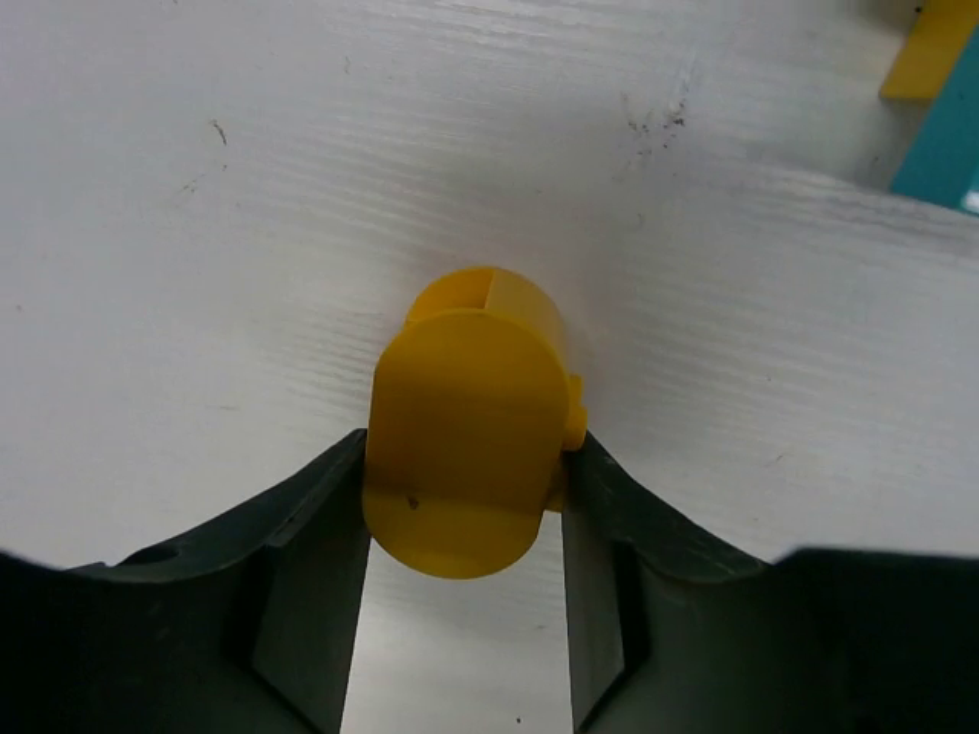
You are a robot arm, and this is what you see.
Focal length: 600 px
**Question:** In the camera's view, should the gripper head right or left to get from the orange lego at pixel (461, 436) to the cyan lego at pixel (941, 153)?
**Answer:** right

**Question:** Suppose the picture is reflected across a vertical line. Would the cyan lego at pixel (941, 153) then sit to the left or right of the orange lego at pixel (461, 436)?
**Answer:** left

